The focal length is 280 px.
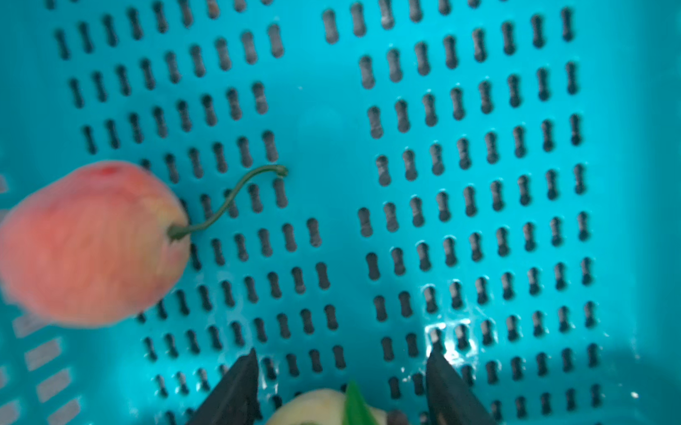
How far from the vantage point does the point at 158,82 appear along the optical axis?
93mm

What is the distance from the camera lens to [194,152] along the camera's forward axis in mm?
98

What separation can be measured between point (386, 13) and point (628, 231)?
0.333 feet

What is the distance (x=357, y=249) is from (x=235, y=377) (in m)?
0.051

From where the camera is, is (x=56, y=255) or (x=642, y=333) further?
(x=642, y=333)

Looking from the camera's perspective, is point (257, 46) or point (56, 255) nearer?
point (56, 255)

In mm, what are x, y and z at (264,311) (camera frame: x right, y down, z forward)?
(-28, 34, 102)

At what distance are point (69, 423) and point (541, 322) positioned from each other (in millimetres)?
168

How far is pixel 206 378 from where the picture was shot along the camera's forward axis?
0.110m

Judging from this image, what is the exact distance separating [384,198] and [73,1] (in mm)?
120

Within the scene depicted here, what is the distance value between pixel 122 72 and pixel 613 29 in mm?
156

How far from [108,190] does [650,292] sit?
0.165 metres

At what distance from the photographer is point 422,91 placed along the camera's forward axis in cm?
9.0

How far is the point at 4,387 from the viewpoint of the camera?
0.082 metres

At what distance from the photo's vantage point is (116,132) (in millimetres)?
98

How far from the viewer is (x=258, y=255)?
9.9 centimetres

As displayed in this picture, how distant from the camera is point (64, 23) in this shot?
0.298 ft

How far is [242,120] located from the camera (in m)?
0.093

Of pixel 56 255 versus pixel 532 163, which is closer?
pixel 56 255

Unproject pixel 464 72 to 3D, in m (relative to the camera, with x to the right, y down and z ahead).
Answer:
(0.039, -0.041, 0.089)

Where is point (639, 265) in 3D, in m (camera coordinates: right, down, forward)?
(0.096, 0.016, 0.092)
